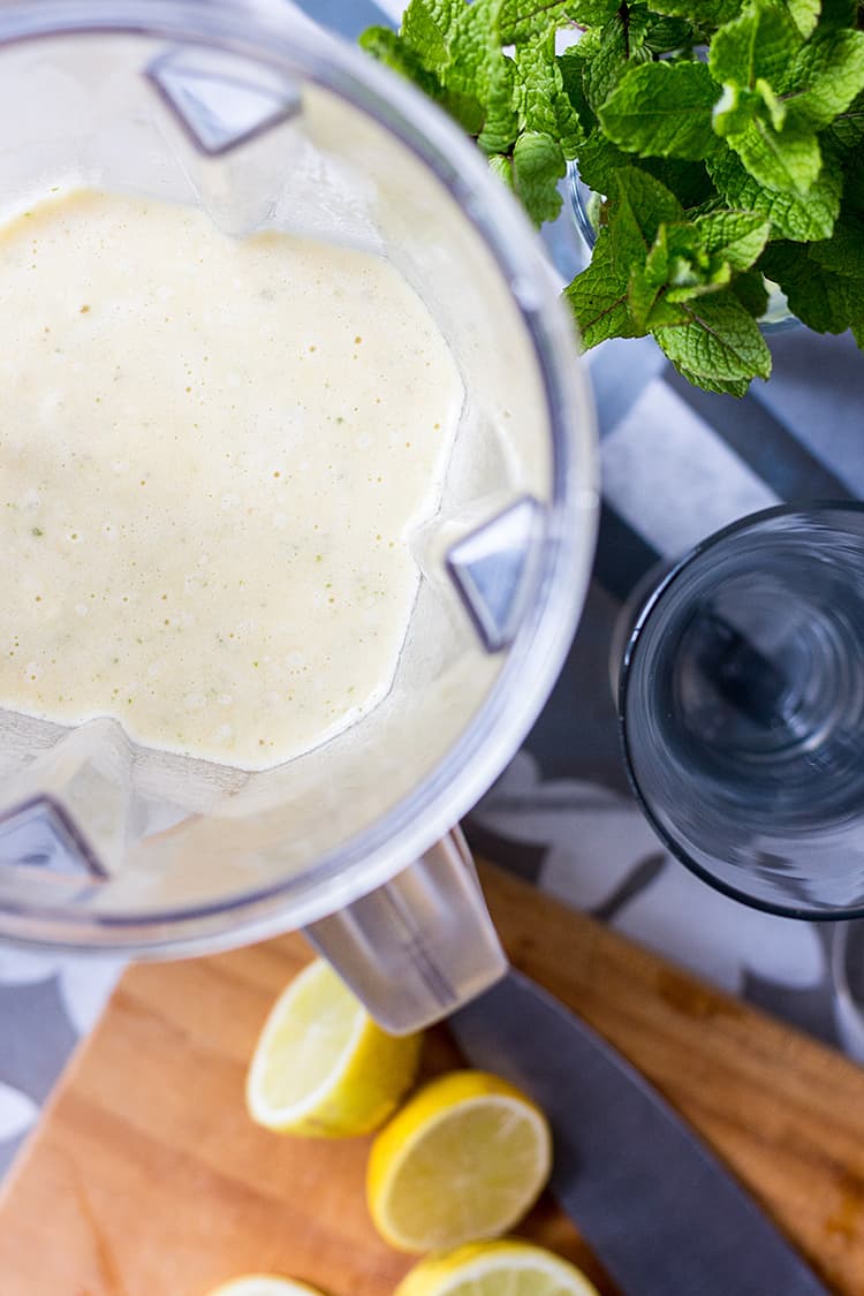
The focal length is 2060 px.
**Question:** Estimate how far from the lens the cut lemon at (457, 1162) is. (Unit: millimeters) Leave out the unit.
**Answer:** 579

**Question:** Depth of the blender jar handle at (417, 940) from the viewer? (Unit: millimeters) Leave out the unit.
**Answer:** 490

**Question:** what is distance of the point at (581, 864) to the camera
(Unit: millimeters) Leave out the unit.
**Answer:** 592

